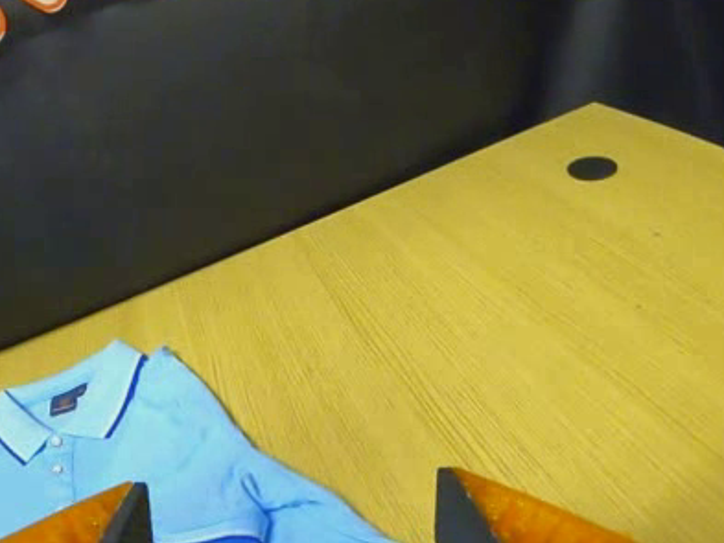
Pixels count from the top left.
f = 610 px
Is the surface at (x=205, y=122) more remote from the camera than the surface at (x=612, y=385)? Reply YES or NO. YES
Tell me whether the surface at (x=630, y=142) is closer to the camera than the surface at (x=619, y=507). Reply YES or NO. NO
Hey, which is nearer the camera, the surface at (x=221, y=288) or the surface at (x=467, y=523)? The surface at (x=467, y=523)
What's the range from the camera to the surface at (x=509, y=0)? Approx. 636 millimetres
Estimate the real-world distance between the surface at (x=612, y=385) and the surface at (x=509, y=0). Approx. 528 millimetres
